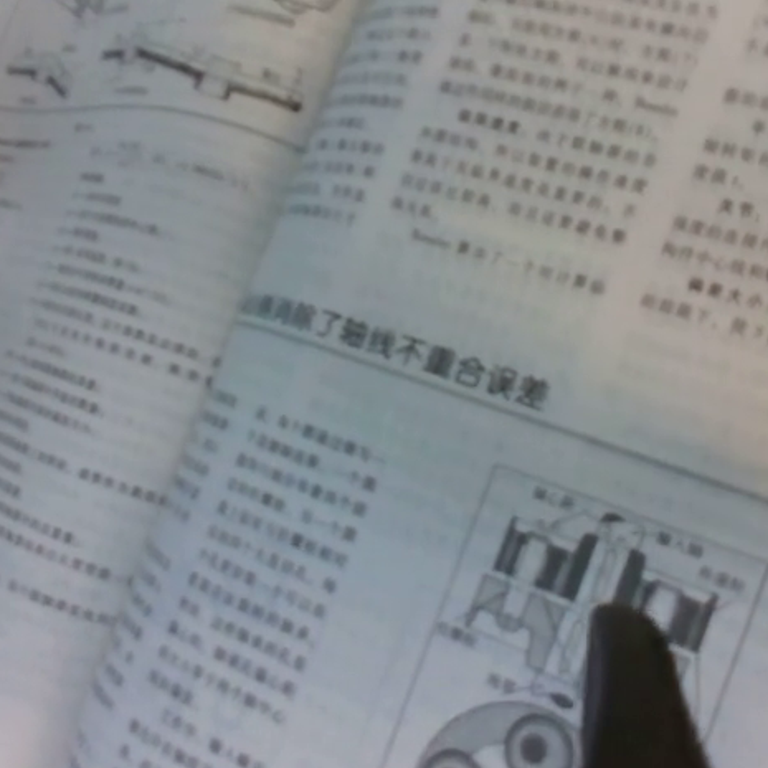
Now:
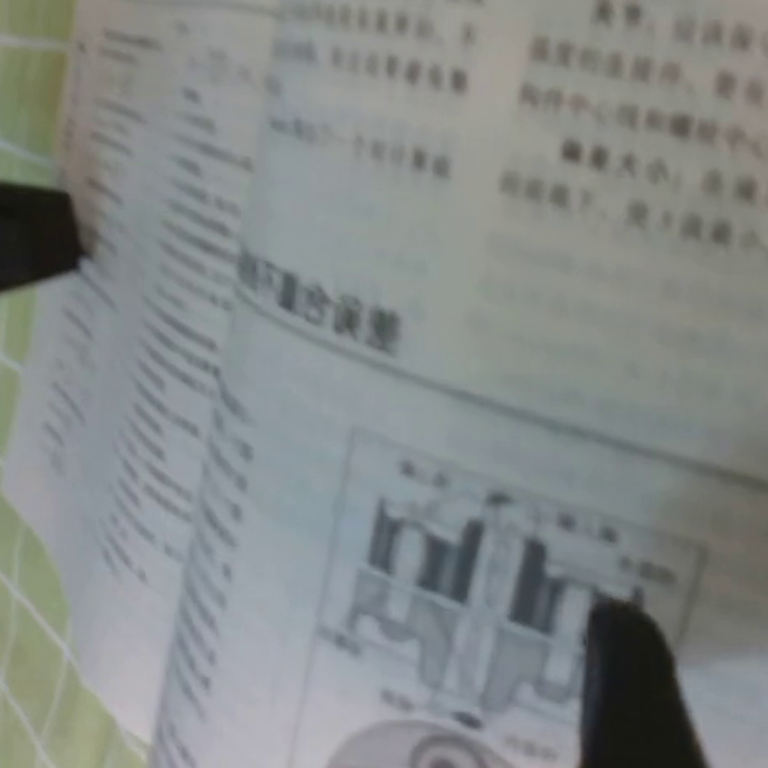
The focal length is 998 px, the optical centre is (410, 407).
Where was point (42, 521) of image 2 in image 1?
out of view
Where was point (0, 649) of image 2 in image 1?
out of view
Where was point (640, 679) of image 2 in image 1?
on the gripper
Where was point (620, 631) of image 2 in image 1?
on the gripper
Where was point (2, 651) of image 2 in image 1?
out of view
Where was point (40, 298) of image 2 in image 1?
out of view
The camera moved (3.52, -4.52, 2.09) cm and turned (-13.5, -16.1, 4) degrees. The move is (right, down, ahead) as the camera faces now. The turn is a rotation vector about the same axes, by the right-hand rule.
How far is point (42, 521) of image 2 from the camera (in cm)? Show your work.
Match in image 1: out of view, so can't triangulate
Depth by eye ~ 33.2 cm
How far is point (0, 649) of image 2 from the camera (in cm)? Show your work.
Match in image 1: out of view, so can't triangulate
Depth by eye ~ 39.3 cm
